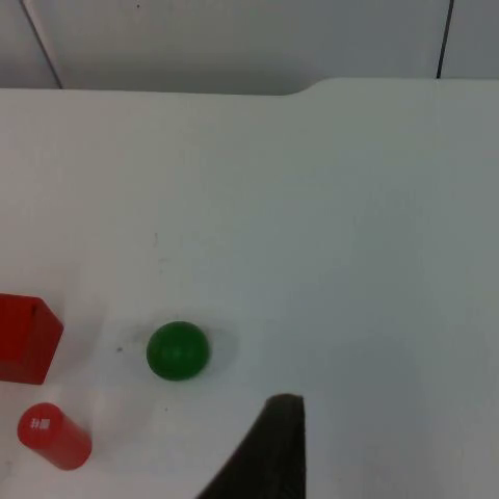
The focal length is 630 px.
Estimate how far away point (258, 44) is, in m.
0.641
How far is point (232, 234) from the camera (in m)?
0.560
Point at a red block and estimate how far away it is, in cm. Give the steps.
Pixel: (31, 332)
Opposite edges: (31, 297), (31, 383)
Apparent span = 383 − 297 = 86 px
True span ≈ 6.5 cm
Depth = focal length × true span / apparent span = 630 × 6.5 / 86 = 47.6 cm
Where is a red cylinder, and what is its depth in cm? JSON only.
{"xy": [47, 431], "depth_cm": 39.9}
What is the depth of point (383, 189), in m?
0.590
